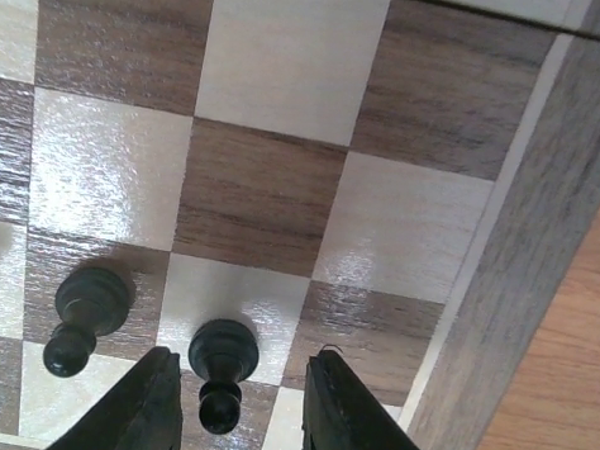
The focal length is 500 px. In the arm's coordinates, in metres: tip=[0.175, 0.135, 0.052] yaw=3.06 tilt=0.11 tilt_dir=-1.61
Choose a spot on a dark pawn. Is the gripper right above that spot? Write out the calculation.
Dark pawn: pixel (220, 353)
Going straight down, the gripper lands at: (248, 337)
Gap right in the image ≈ -0.006 m
Gap up in the image ≈ -0.001 m
Image right, in the arm's axes = (cos(yaw), sin(yaw)) = (cos(3.06), sin(3.06)) = (-0.997, 0.082)
Image up, in the arm's axes = (-sin(yaw), cos(yaw)) = (-0.082, -0.997)
Move = gap right * image right + gap up * image up = -0.006 * (-0.997, 0.082) + (-0.001) * (-0.082, -0.997) = (0.006, 0.001) m
New position = tip + move = (0.175, 0.135) + (0.006, 0.001) = (0.181, 0.136) m
Distance to move = sqrt(0.006^2 + 0.001^2) = 0.006 m
Lined up (within 0.02 m)? 0.006 < 0.02, so yes
